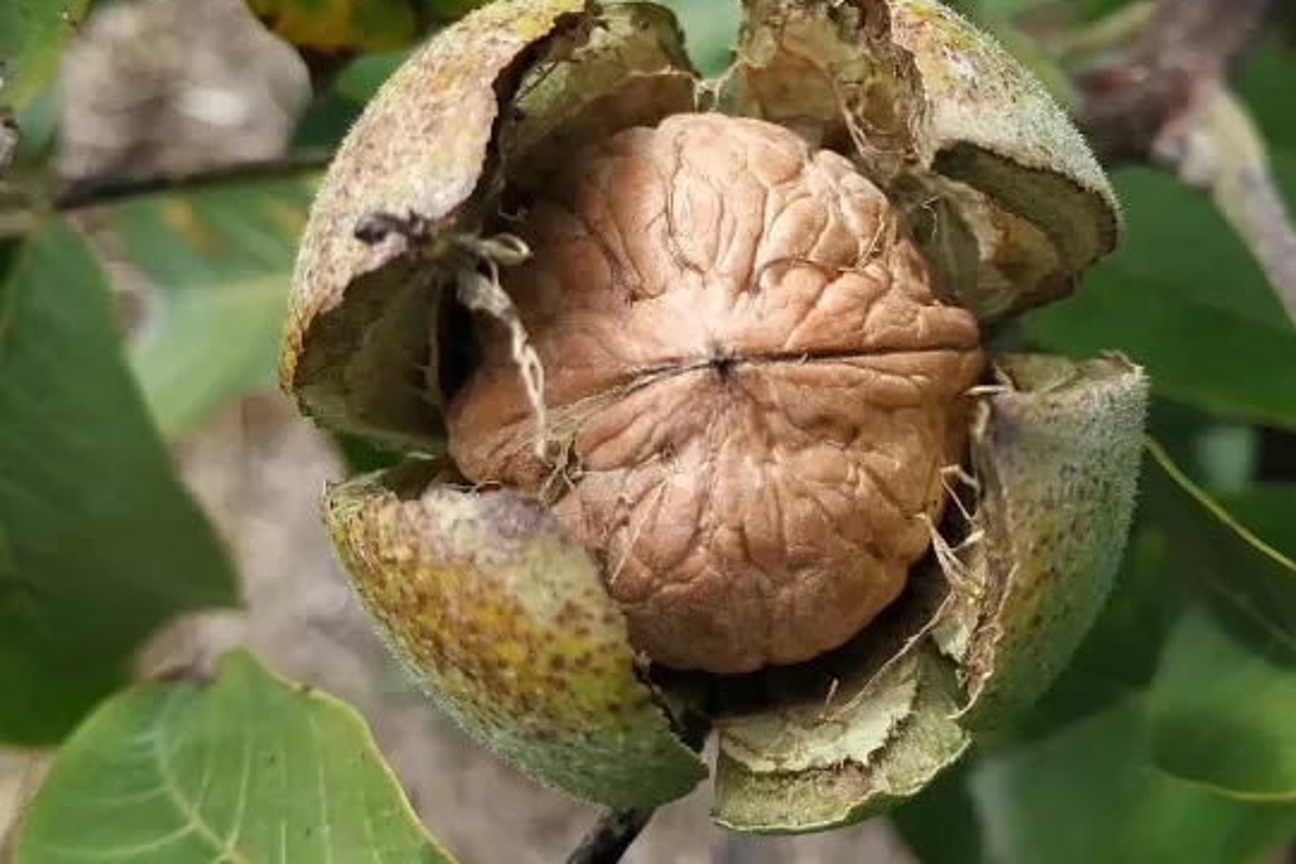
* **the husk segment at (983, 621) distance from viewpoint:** 17.1 centimetres
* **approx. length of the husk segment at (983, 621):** 3.9 centimetres
